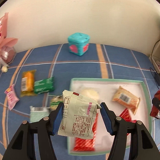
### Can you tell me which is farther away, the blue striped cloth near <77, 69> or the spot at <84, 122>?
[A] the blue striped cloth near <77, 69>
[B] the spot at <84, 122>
[A]

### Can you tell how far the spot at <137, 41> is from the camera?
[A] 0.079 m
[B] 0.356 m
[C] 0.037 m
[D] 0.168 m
[B]

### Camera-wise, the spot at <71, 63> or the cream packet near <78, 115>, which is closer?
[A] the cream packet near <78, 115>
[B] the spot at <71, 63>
[A]

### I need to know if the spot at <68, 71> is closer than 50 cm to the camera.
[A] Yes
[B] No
[A]

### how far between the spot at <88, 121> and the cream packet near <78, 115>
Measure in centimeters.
1.7 cm

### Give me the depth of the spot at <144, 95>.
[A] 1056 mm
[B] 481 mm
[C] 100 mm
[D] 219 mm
[D]

